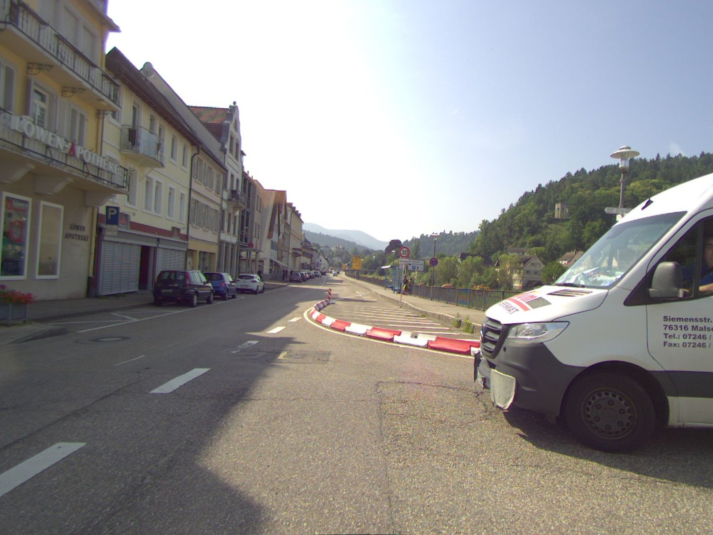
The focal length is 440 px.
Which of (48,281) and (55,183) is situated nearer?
(55,183)

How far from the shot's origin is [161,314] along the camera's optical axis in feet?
48.2

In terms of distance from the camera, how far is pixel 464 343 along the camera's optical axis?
8661 mm

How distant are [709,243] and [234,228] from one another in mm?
42275

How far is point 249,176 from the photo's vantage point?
164 ft

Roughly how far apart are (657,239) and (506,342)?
5.36 feet

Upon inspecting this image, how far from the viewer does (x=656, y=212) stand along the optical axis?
427 centimetres

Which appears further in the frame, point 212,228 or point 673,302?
point 212,228

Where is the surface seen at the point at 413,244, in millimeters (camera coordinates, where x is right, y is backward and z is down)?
(3101, -23967, -1169)

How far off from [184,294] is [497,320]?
53.3ft

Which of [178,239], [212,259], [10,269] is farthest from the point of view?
[212,259]

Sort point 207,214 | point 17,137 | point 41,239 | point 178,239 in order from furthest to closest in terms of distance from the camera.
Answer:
1. point 207,214
2. point 178,239
3. point 41,239
4. point 17,137

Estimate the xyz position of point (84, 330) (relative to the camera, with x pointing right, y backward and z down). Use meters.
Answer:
(-6.30, -10.25, 1.40)

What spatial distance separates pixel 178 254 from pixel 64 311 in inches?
594

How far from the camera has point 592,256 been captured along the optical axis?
15.5 feet

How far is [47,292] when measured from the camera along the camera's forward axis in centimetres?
1552

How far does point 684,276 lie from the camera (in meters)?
3.48

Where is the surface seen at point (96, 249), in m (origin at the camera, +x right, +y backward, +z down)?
(-10.67, -18.18, -0.69)

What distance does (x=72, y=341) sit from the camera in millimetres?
8886

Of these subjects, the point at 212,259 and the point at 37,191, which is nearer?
the point at 37,191

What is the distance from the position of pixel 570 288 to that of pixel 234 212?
41.4m

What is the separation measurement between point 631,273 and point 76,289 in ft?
61.9

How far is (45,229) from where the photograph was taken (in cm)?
1509
